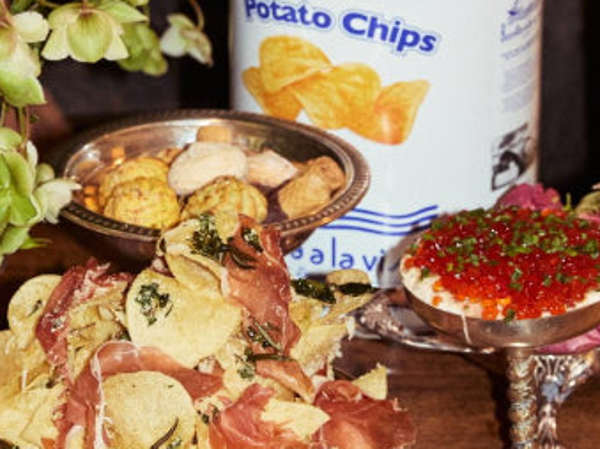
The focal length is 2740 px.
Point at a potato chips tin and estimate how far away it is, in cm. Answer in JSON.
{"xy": [404, 62], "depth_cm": 169.3}
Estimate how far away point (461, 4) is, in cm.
167.9
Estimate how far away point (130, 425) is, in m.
1.45
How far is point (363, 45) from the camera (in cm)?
169.4
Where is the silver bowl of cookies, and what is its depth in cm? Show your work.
Location: (204, 177)
Opposite edges: (66, 177), (367, 170)
Size in the image = sqrt((367 - 66)^2 + (177 - 170)^2) = 301 px
Physical size: about 18.5 cm
Distance from the camera = focal length * physical size / size in the image = 2740 * 18.5 / 301 = 168.4 cm
